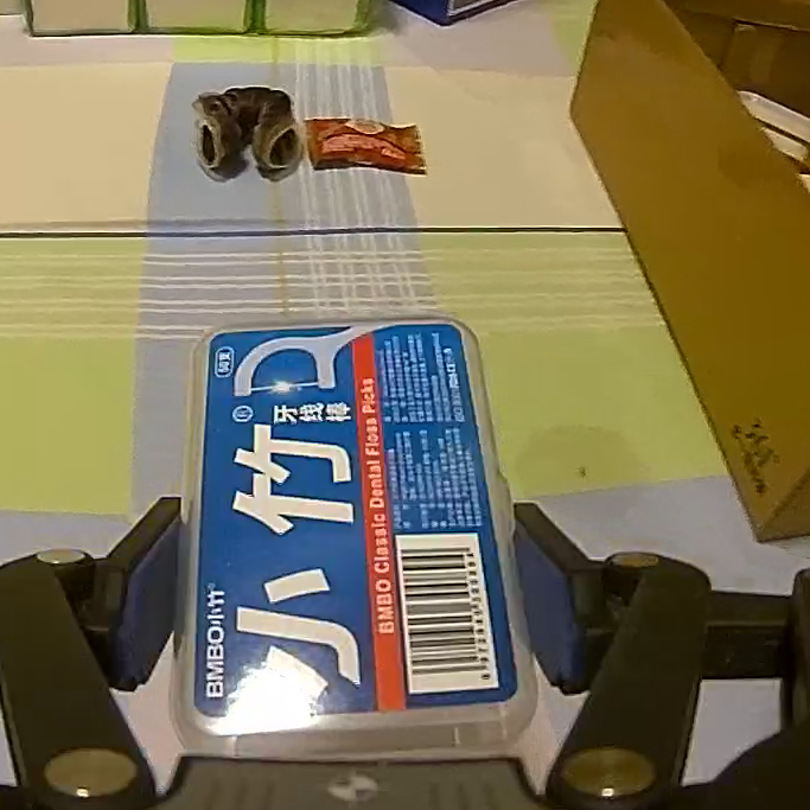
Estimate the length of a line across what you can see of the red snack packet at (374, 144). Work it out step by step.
Actual size ≈ 6.8 cm
Edge pixels: (309, 141), (421, 147)
Size in the image = sqrt((421 - 309)^2 + (147 - 141)^2) = 112 px
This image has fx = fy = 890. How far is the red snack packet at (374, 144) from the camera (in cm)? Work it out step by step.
Depth = focal length * actual size / size in the image = 890 * 6.8 / 112 = 54.0 cm
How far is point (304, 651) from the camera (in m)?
0.120
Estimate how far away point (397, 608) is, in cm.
12.5
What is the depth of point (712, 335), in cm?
39.6
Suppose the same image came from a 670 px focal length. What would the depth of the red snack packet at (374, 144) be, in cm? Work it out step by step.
Depth = focal length * actual size / size in the image = 670 * 6.8 / 112 = 40.7 cm
